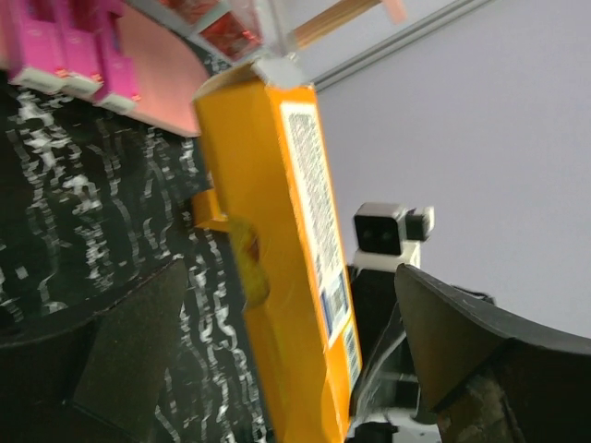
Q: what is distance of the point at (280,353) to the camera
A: 18.0 centimetres.
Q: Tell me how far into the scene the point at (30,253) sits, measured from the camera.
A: 33.5 centimetres.
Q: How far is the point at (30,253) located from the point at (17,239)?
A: 1.6 centimetres.
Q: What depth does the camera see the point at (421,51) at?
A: 82.5 centimetres.
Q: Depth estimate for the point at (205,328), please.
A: 49.2 centimetres.
